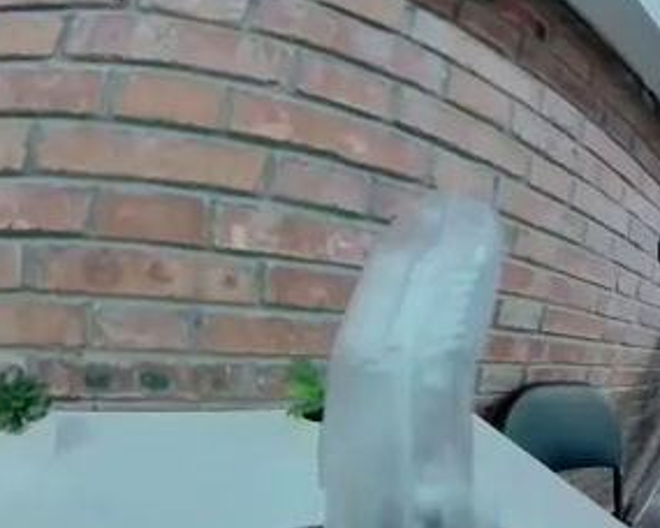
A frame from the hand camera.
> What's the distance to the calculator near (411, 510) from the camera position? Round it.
5 centimeters
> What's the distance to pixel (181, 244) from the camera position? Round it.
36 centimeters
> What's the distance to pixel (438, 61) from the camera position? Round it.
42 centimeters
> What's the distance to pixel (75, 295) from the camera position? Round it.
32 centimeters
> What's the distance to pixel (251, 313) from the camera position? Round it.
38 centimeters
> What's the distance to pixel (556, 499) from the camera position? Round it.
26 centimeters
